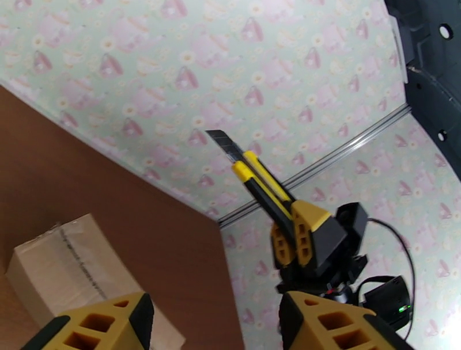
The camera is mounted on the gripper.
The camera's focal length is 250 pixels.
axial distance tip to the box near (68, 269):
9.6 centimeters.
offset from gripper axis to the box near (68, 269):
17.5 centimeters to the left, 10.8 centimeters down.
